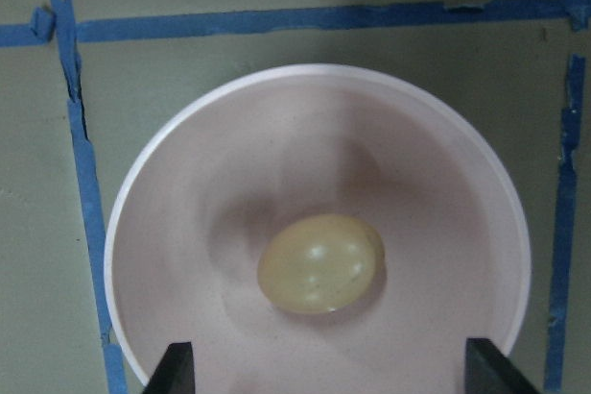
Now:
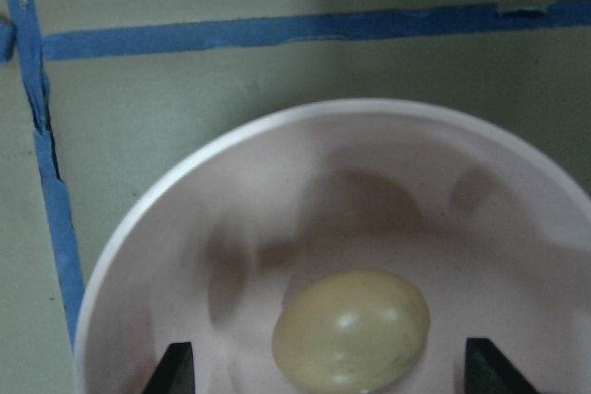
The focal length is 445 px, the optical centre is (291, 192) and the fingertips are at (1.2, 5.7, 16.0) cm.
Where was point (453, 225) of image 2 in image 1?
[405, 181]
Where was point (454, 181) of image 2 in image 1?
[404, 142]
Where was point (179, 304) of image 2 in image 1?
[183, 238]
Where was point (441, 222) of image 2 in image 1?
[396, 178]
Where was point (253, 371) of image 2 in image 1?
[243, 300]
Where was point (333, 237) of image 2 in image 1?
[310, 191]
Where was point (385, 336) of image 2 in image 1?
[345, 261]
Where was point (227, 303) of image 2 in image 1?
[223, 243]
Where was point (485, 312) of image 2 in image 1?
[431, 252]
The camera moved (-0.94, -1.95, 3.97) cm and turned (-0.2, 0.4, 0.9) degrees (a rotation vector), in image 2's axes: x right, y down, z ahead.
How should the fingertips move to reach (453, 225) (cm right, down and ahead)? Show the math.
In image 1: (405, 181)
Lens distortion: small
With the camera's turn undone = (405, 181) rotated by (0.2, -0.4, -0.9) degrees = (402, 178)
Parallax in x = 402 - 453 = -51 px
Pixels from centre = 402 - 291 = 111 px
Depth = (focal length * move right - pixels from centre * move ahead) / parallax = (445 * (-0.94) - 111 * 3.97) / (-51) = (-418.3 - 440.67) / (-51) = -858.97 / (-51) = 16.8 cm
Right of the camera = (x - centre x) * depth / focal length = (453 - 291) * 16.8 / 445 = 6.1 cm
Down from the camera = (y - centre y) * depth / focal length = (225 - 192) * 16.8 / 445 = 1.2 cm
Offset = (right, down, depth) - fingertips = (6.1, 1.2, 16.8) - (1.2, 5.7, 16.0) = (4.9, -4.5, 0.8) cm
Between the fingers? no
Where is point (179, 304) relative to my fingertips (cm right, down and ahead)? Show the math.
In image 1: (183, 238)
Lens distortion: small
With the camera's turn undone = (183, 238) rotated by (0.2, -0.4, -0.9) degrees = (180, 238)
Parallax in y = 238 - 304 = -66 px
Pixels from centre = 238 - 192 = 46 px
Depth = (focal length * move down - pixels from centre * move ahead) / parallax = (445 * (-1.95) - 46 * 3.97) / (-66) = (-867.75 - 182.62) / (-66) = -1050.37 / (-66) = 15.9 cm
Right of the camera = (x - centre x) * depth / focal length = (179 - 291) * 15.9 / 445 = -4.0 cm
Down from the camera = (y - centre y) * depth / focal length = (304 - 192) * 15.9 / 445 = 4.0 cm
Offset = (right, down, depth) - fingertips = (-4.0, 4.0, 15.9) - (1.2, 5.7, 16.0) = (-5.2, -1.7, -0.1) cm
Between the fingers? no
